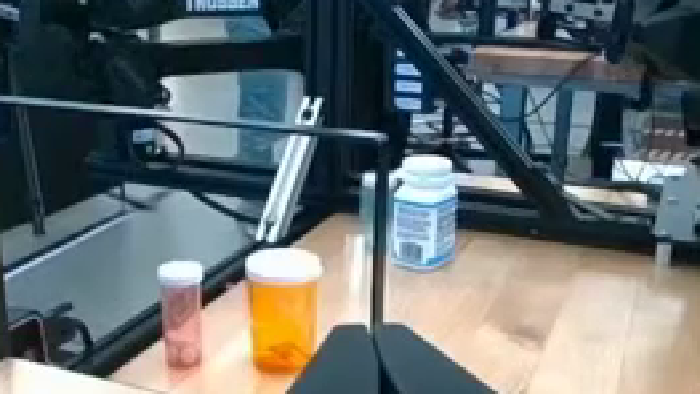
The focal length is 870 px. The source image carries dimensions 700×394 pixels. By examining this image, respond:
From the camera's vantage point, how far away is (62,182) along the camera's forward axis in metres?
2.99

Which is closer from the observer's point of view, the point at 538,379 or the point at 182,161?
the point at 538,379

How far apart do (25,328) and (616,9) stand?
429 mm

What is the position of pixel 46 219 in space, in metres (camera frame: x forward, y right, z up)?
(2.940, -1.049, -0.078)

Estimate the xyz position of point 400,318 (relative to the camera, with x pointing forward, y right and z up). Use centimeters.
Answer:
(59.6, 3.4, -8.3)

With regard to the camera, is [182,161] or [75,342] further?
[182,161]

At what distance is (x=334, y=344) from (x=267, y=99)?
1051mm

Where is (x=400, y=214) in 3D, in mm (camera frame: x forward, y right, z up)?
(697, 40, -14)

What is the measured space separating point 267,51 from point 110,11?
20.5 cm

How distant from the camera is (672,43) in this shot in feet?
1.79

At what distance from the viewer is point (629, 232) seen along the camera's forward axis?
0.73m

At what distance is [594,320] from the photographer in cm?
60.0

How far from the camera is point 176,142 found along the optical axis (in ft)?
3.26

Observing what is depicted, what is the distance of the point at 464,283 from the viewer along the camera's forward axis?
2.156ft

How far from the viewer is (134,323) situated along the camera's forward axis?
0.56 m

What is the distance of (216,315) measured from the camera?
0.59m

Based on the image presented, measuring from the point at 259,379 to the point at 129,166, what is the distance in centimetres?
51.5

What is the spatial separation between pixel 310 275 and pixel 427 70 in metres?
0.32

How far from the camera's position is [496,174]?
84.8 cm

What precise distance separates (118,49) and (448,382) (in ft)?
3.11
